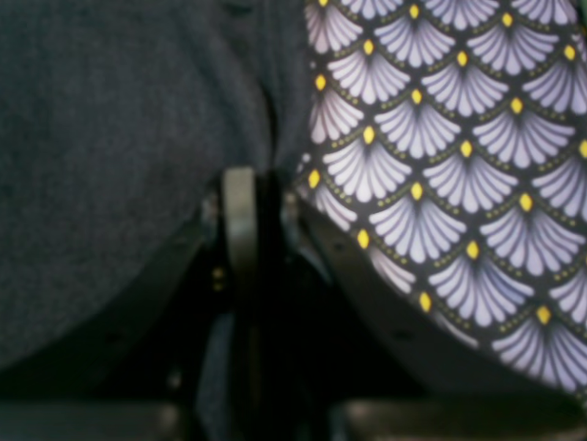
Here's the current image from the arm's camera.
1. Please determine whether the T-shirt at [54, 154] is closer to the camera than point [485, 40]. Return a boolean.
true
